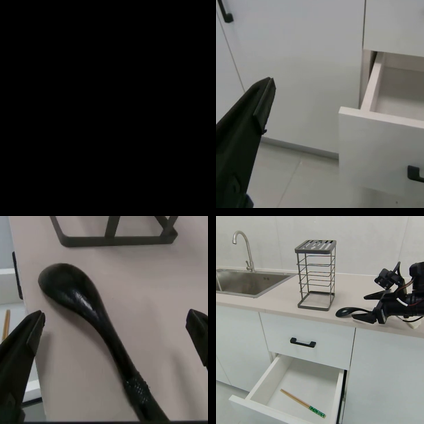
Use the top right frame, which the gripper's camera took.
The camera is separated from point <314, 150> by 34.8 in.
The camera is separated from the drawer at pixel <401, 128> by 13.3 in.
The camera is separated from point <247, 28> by 23.8 in.
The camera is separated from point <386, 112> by 24.0 in.
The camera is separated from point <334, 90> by 24.9 in.
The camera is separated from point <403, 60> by 27.9 in.
